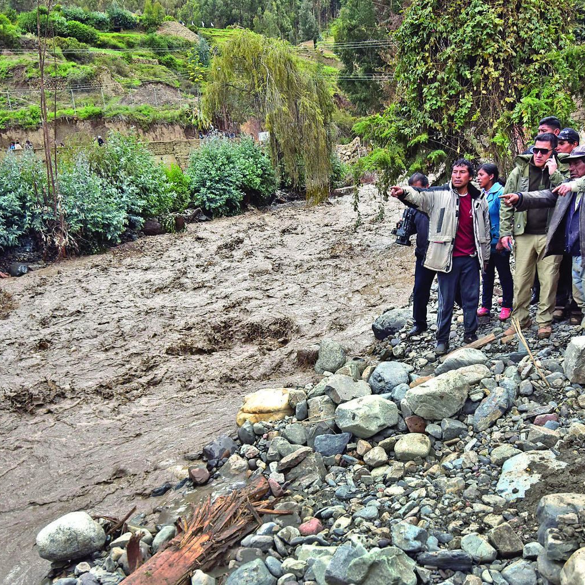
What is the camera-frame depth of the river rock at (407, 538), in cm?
319.9
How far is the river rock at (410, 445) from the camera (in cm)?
422.7
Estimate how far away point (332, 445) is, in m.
4.61
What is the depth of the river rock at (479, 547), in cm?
301.4
